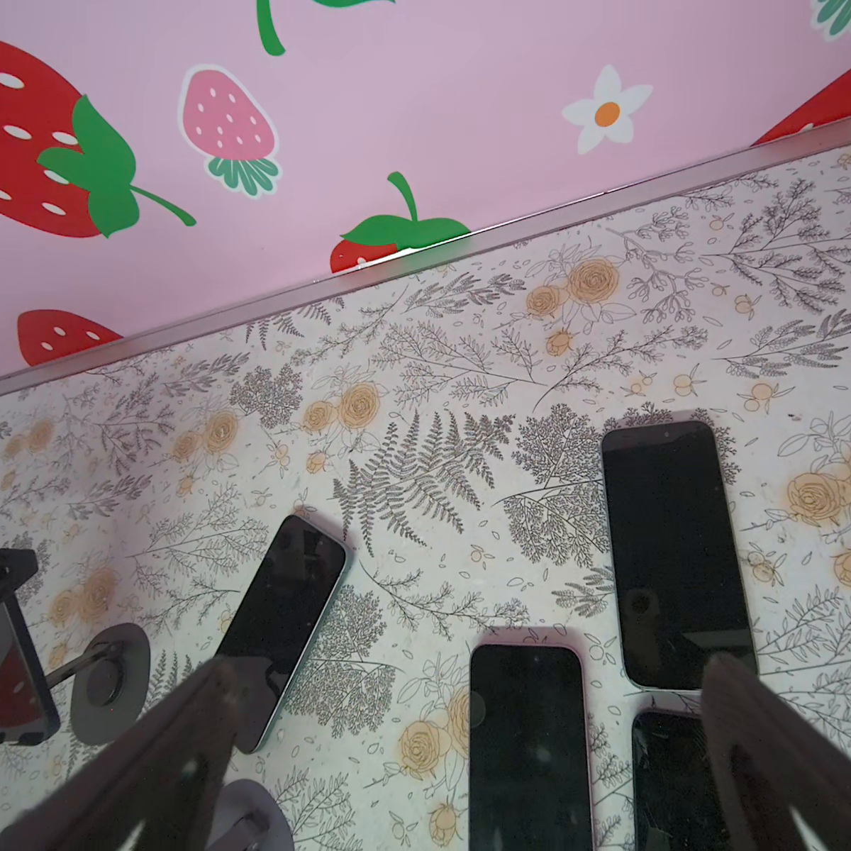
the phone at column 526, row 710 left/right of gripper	Right
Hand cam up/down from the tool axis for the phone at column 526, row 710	Down
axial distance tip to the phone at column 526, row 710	121 mm
